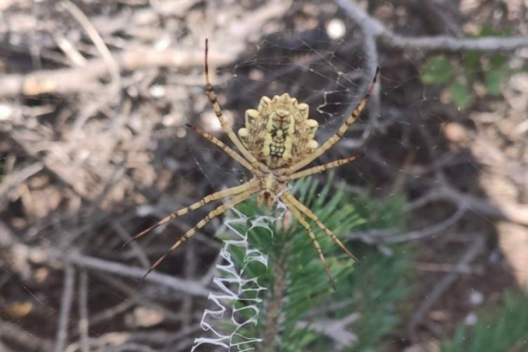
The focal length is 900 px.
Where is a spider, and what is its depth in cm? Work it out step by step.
Pixel: (268, 162)
Edges: (146, 274), (378, 69)
Apparent size = √((378 - 146)² + (274 - 69)²) = 310 px
Physical size ≈ 6.3 cm
Depth = focal length · physical size / apparent size = 900 · 6.3 / 310 = 18.3 cm
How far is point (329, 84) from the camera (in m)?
0.257
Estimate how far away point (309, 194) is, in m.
0.177
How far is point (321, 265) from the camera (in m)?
0.173
